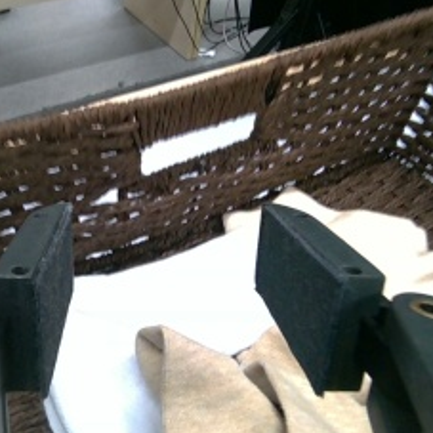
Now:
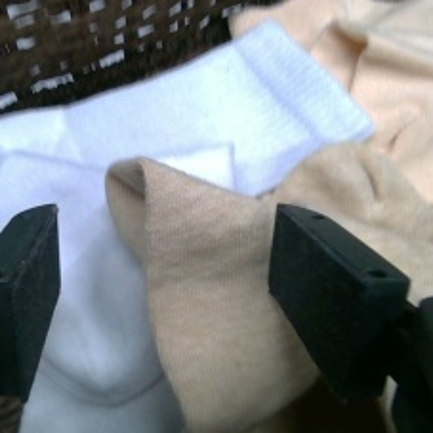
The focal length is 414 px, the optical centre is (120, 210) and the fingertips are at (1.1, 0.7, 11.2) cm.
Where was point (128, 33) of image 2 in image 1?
[153, 227]
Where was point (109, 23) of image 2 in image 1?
[141, 223]
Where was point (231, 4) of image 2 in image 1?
[225, 207]
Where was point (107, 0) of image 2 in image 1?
[141, 212]
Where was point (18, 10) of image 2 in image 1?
[86, 217]
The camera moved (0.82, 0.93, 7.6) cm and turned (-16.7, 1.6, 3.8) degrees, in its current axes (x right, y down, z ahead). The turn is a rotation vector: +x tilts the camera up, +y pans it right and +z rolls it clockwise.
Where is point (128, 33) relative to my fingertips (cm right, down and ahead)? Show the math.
Same point in image 1: (153, 227)
Lens distortion: small
Corrected for the turn = (153, 227) rotated by (16.7, -1.6, -3.8) degrees = (139, 102)
Disparity in y = 102 − 33 = 69 px
Pixels from centre = 102 − 210 = -108 px
Depth = (focal length × move down − pixels from centre × move ahead) ÷ disparity = (414 × 0.93 − (-108) × 7.6) ÷ 69 = (385.02 − (-820.8)) ÷ 69 = 1205.82 ÷ 69 = 17.5 cm
Right of the camera = (x − centre x) × depth ÷ focal length = (128 − 120) × 17.5 ÷ 414 = 0.3 cm
Down from the camera = (y − centre y) × depth ÷ focal length = (33 − 210) × 17.5 ÷ 414 = -7.5 cm
From the fingertips = (right, down, depth) − fingertips = (0.3, -7.5, 17.5) − (1.1, 0.7, 11.2) = (-0.8, -8.2, 6.3) cm
Is that point where the fingertips would close? no
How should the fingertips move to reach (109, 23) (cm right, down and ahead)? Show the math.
Same point in image 1: (141, 223)
Lens distortion: small
Corrected for the turn = (141, 223) rotated by (16.7, -1.6, -3.8) degrees = (127, 99)
Disparity in y = 99 − 23 = 76 px
Pixels from centre = 99 − 210 = -111 px
Depth = (focal length × move down − pixels from centre × move ahead) ÷ disparity = (414 × 0.93 − (-111) × 7.6) ÷ 76 = (385.02 − (-843.6)) ÷ 76 = 1228.62 ÷ 76 = 16.2 cm
Right of the camera = (x − centre x) × depth ÷ focal length = (109 − 120) × 16.2 ÷ 414 = -0.4 cm
Down from the camera = (y − centre y) × depth ÷ focal length = (23 − 210) × 16.2 ÷ 414 = -7.3 cm
From the fingertips = (right, down, depth) − fingertips = (-0.4, -7.3, 16.2) − (1.1, 0.7, 11.2) = (-1.5, -8.0, 5.0) cm
Is that point where the fingertips would close? no
